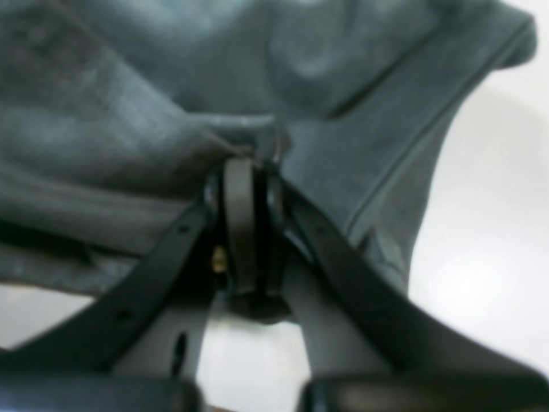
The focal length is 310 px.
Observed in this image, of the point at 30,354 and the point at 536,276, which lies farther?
the point at 536,276

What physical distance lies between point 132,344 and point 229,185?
5.5 cm

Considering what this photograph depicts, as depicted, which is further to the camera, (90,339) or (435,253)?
(435,253)

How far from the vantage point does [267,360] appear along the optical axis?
0.123 metres

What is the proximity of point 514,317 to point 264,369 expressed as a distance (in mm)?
93

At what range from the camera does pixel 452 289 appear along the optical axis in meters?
0.116

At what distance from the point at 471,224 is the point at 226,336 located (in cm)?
9.9

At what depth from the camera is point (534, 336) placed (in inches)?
4.61

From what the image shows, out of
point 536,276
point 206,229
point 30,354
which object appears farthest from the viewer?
point 536,276

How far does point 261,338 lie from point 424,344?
81 mm

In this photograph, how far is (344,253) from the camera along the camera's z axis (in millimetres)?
76

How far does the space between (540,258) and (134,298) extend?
0.132 metres

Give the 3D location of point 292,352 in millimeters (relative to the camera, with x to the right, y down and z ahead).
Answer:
(7, 57, 123)

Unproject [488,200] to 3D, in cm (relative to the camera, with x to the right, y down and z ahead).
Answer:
(7.4, -0.2, 11.3)

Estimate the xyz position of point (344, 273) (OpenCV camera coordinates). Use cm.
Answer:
(1.5, 1.5, 6.9)

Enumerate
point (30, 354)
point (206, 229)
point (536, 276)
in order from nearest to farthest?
point (30, 354)
point (206, 229)
point (536, 276)

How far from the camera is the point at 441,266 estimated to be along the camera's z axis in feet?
0.379

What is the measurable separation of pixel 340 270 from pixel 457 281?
0.070m

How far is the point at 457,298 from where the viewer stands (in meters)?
0.117

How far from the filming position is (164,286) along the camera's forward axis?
0.063 meters

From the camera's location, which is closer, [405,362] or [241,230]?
[405,362]

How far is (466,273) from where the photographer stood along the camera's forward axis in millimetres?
116

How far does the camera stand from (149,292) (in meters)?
0.061
